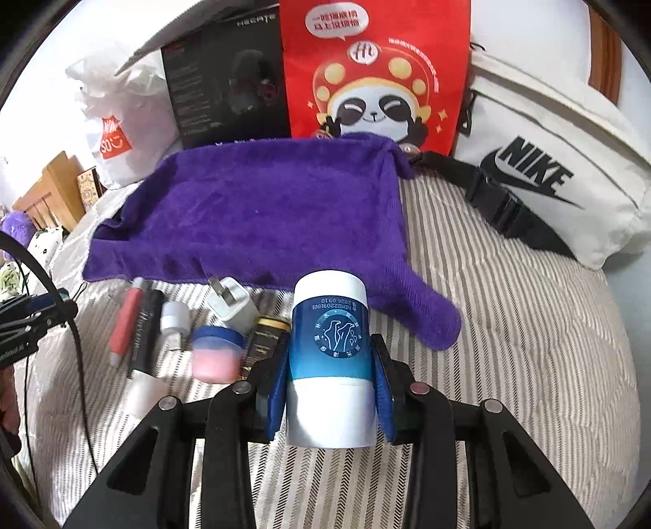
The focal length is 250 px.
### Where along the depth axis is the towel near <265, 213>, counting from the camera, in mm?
Depth: 238 millimetres.

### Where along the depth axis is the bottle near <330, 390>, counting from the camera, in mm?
Depth: 83 millimetres.

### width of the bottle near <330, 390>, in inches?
I'd estimate 1.3 inches.

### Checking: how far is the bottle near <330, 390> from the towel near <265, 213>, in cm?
Close to 19.7 centimetres.

